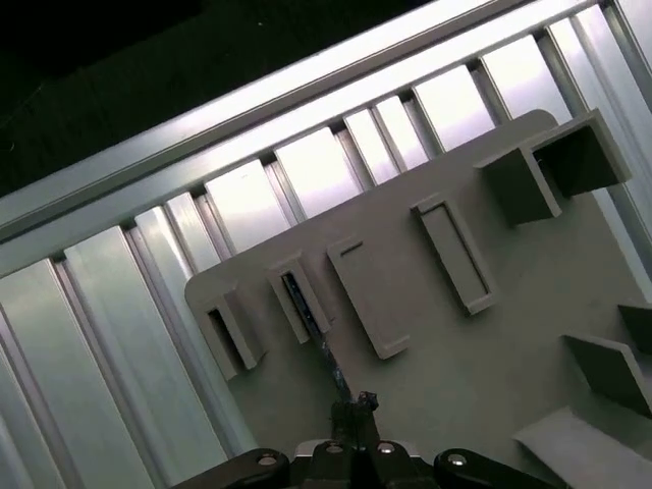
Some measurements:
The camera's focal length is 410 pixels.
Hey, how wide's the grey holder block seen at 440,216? 0.018 m
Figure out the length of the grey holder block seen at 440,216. 0.058 m
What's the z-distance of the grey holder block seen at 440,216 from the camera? 0.192 m
